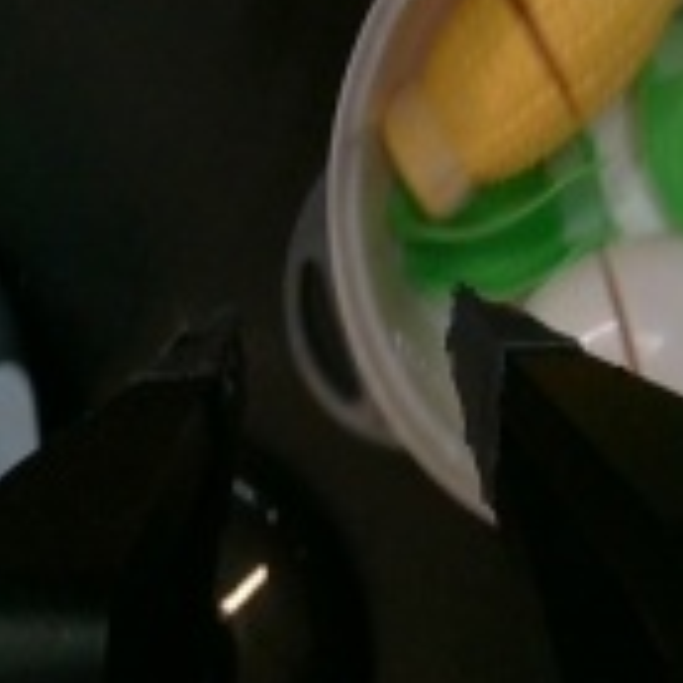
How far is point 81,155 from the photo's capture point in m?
0.272

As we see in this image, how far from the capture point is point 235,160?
257 mm

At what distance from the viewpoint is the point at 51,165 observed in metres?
0.276

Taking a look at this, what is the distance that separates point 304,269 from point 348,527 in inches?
2.66

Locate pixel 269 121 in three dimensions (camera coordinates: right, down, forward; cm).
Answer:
(-2.4, -5.4, 25.1)

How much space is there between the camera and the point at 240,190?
0.258 meters

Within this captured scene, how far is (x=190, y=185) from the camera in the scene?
263 millimetres

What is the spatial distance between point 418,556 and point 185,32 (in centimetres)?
15.2

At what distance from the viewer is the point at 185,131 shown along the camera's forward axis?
26.0 centimetres

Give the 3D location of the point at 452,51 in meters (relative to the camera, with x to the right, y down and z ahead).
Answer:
(0.028, -0.055, 0.194)

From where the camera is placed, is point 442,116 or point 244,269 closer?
point 442,116

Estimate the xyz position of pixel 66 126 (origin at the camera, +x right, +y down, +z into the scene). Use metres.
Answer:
(-0.099, -0.058, 0.272)

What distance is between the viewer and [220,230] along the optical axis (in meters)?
0.262

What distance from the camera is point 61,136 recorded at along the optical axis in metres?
0.273

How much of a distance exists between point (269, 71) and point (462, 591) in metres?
0.142

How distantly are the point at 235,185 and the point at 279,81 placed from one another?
0.100 feet

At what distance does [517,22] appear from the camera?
18.5 centimetres

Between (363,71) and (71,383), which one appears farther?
(71,383)

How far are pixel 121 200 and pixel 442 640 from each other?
158 mm

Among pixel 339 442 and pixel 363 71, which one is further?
pixel 339 442

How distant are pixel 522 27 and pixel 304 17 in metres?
0.082
